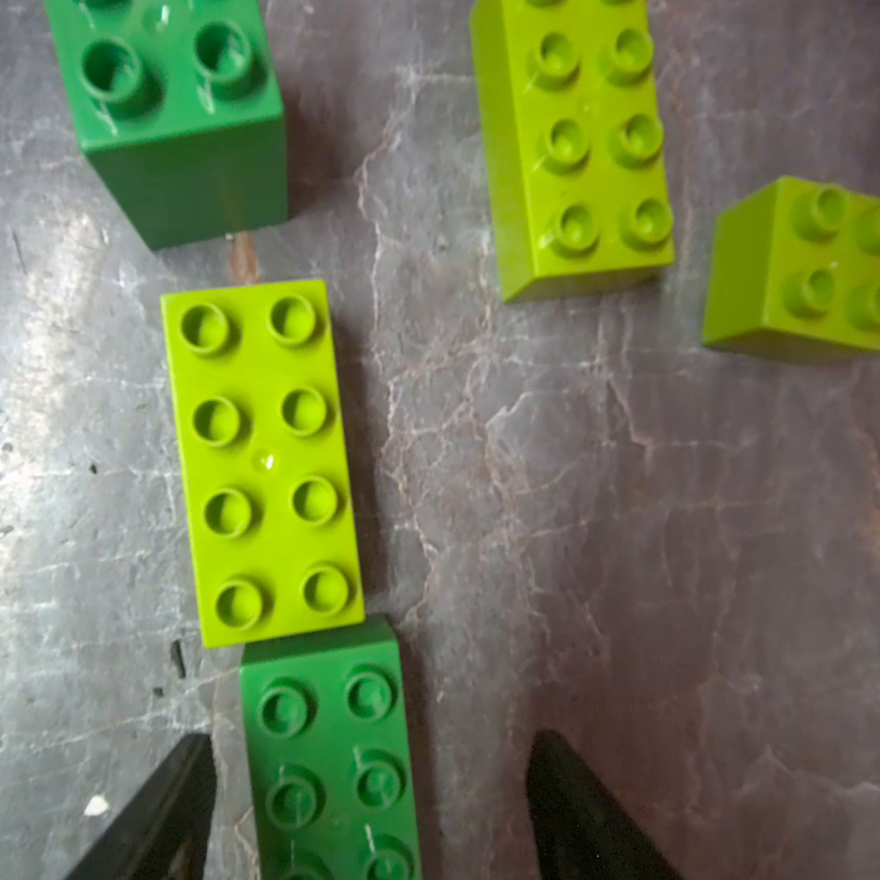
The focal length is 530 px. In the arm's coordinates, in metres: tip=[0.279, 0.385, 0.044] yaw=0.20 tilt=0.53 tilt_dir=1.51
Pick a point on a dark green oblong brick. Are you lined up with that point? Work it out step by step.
Dark green oblong brick: at (335, 791)
Spot straight below the gripper: (357, 739)
Gap right in the image ≈ -0.004 m
Gap up in the image ≈ -0.009 m
Image right, in the arm's axes = (cos(yaw), sin(yaw)) = (cos(0.20), sin(0.20)) = (0.980, 0.199)
Image up, in the arm's axes = (-sin(yaw), cos(yaw)) = (-0.199, 0.980)
Move = gap right × image right + gap up × image up = -0.004 × (0.980, 0.199) + (-0.009) × (-0.199, 0.980) = (-0.002, -0.010) m
Target = tip + move = (0.279, 0.385) + (-0.002, -0.010) = (0.277, 0.375) m
Length of the move = √((-0.002)² + (-0.010)²) = 0.010 m
Lined up (within 0.02 m)? 0.010 < 0.02, so yes
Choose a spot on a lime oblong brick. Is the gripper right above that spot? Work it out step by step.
Lime oblong brick: at (265, 460)
Spot straight below the gripper: (357, 739)
Gap right in the image ≈ -0.019 m
Gap up in the image ≈ 0.052 m
Image right, in the arm's axes = (cos(yaw), sin(yaw)) = (cos(0.20), sin(0.20)) = (0.980, 0.199)
Image up, in the arm's axes = (-sin(yaw), cos(yaw)) = (-0.199, 0.980)
Move = gap right × image right + gap up × image up = -0.019 × (0.980, 0.199) + 0.052 × (-0.199, 0.980) = (-0.029, 0.047) m
Target = tip + move = (0.279, 0.385) + (-0.029, 0.047) = (0.250, 0.432) m
Length of the move = √((-0.029)² + 0.047²) = 0.055 m
Lined up (within 0.02 m)? 0.055 ≥ 0.02, so no
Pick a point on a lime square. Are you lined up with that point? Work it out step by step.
Lime square: at (813, 271)
Spot straight below the gripper: (357, 739)
Gap right in the image ≈ 0.094 m
Gap up in the image ≈ 0.091 m
Image right, in the arm's axes = (cos(yaw), sin(yaw)) = (cos(0.20), sin(0.20)) = (0.980, 0.199)
Image up, in the arm's axes = (-sin(yaw), cos(yaw)) = (-0.199, 0.980)
Move = gap right × image right + gap up × image up = 0.094 × (0.980, 0.199) + 0.091 × (-0.199, 0.980) = (0.074, 0.108) m
Target = tip + move = (0.279, 0.385) + (0.074, 0.108) = (0.353, 0.493) m
Length of the move = √(0.074² + 0.108²) = 0.131 m
Lined up (within 0.02 m)? 0.131 ≥ 0.02, so no
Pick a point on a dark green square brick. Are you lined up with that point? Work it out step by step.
Dark green square brick: at (177, 98)
Spot straight below the gripper: (357, 739)
Gap right in the image ≈ -0.033 m
Gap up in the image ≈ 0.103 m
Image right, in the arm's axes = (cos(yaw), sin(yaw)) = (cos(0.20), sin(0.20)) = (0.980, 0.199)
Image up, in the arm's axes = (-sin(yaw), cos(yaw)) = (-0.199, 0.980)
Move = gap right × image right + gap up × image up = -0.033 × (0.980, 0.199) + 0.103 × (-0.199, 0.980) = (-0.053, 0.094) m
Target = tip + move = (0.279, 0.385) + (-0.053, 0.094) = (0.226, 0.479) m
Length of the move = √((-0.053)² + 0.094²) = 0.108 m
Lined up (within 0.02 m)? 0.108 ≥ 0.02, so no
